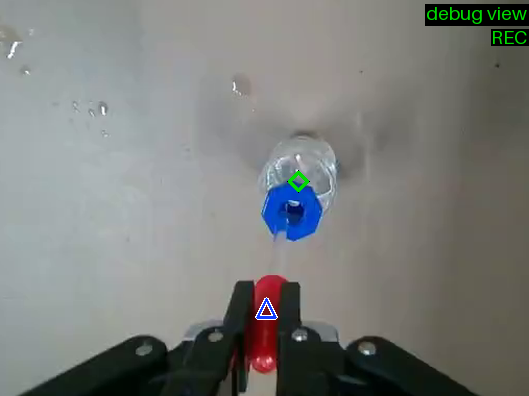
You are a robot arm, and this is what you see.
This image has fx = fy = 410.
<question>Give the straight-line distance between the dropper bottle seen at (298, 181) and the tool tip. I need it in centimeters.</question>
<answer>10.2 cm</answer>
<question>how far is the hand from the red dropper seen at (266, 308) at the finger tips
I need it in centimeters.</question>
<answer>1.2 cm</answer>
